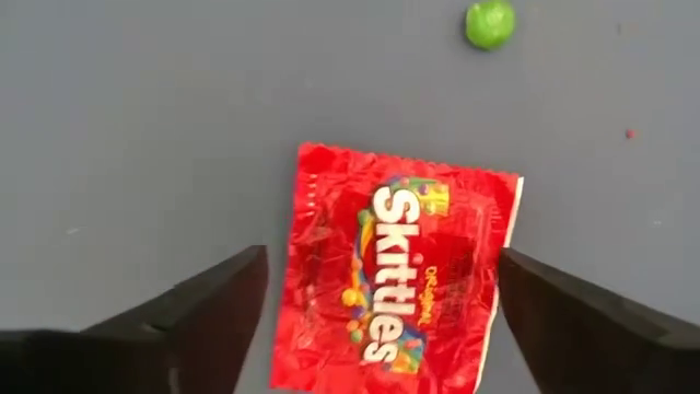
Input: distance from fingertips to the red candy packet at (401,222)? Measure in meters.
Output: Roughly 0.013 m.
